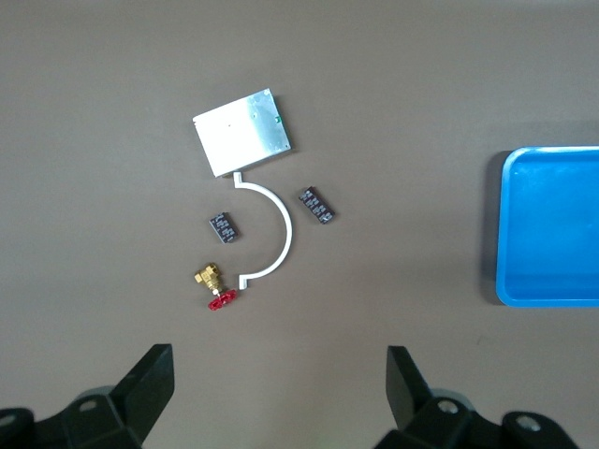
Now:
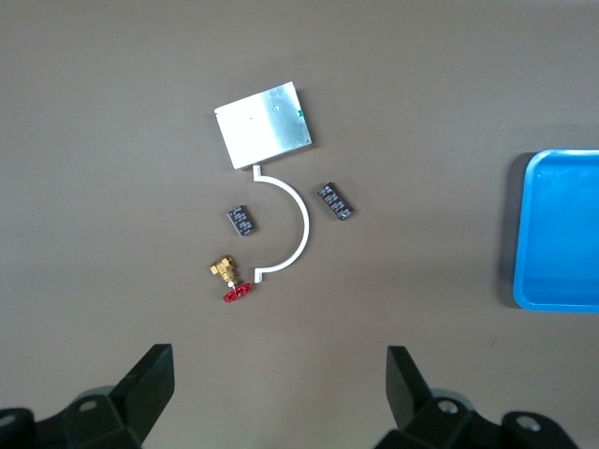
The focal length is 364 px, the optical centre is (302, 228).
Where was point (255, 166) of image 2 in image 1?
[236, 172]
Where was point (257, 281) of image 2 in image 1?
[242, 287]
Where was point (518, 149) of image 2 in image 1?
[494, 148]
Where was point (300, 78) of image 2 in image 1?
[278, 84]
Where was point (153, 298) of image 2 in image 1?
[139, 309]
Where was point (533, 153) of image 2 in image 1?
[509, 152]
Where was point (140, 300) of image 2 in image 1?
[125, 311]
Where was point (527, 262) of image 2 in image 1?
[508, 259]
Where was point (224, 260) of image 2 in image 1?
[208, 268]
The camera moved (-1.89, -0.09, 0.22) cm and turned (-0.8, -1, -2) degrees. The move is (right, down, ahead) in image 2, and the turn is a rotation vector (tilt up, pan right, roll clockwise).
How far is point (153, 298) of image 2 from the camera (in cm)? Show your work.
Match in image 1: (139, 309)
Lens distortion: small
With the camera's turn undone = (139, 309) rotated by (0.8, 1, 2) degrees = (144, 298)
Disparity in x = 144 − 153 = -9 px, too small to triangulate
Depth ≈ 65.4 cm
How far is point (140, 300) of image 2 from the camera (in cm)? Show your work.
Match in image 1: (125, 311)
Lens distortion: small
With the camera's turn undone = (125, 311) rotated by (0.8, 1, 2) degrees = (131, 299)
Disparity in x = 131 − 140 = -9 px, too small to triangulate
Depth ≈ 65.6 cm
